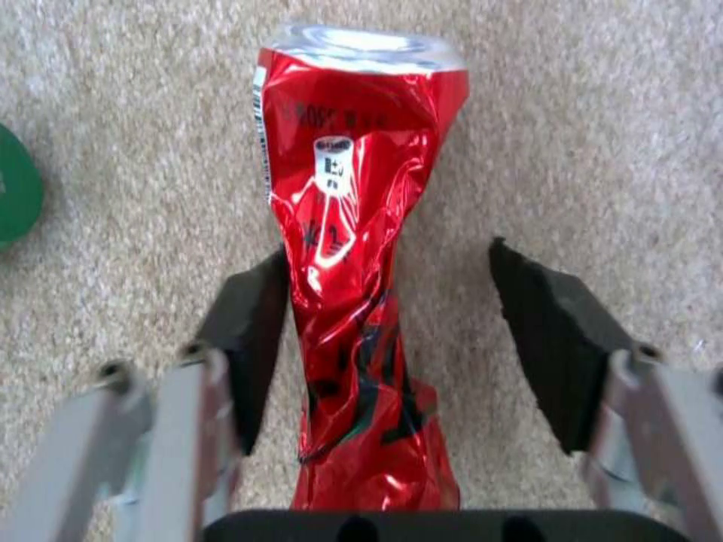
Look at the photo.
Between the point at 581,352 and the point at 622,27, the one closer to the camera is the point at 581,352.
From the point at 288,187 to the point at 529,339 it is 7.4cm.
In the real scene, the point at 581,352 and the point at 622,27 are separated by 9.0cm, point to point.
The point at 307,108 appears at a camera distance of 9.3cm.
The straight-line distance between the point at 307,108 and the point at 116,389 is 6.3cm.
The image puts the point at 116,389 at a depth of 7.2cm.
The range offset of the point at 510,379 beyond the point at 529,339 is 2.8cm.
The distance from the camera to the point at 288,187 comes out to 9.9cm.
